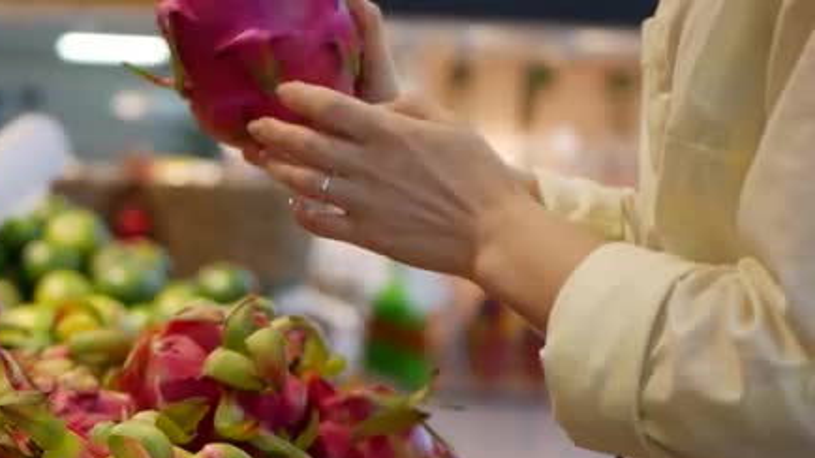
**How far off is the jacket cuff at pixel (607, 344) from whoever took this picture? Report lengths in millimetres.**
Somewhere near 1106 mm.

